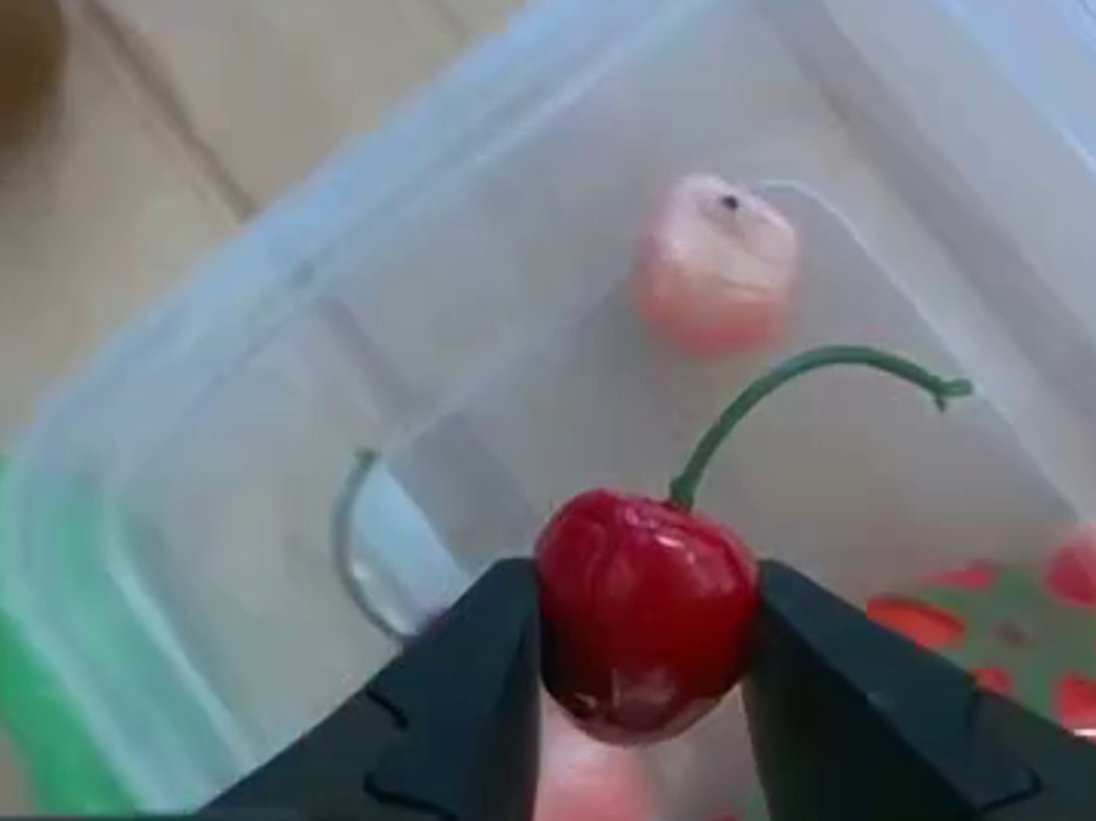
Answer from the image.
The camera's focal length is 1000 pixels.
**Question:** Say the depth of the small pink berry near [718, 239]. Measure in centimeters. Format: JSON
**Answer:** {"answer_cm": 18.9}

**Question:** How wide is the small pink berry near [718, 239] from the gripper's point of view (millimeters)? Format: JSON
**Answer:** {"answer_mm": 31}

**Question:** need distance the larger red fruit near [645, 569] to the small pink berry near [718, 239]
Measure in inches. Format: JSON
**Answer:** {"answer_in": 4.3}

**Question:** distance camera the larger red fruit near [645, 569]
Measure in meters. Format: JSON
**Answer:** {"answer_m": 0.095}

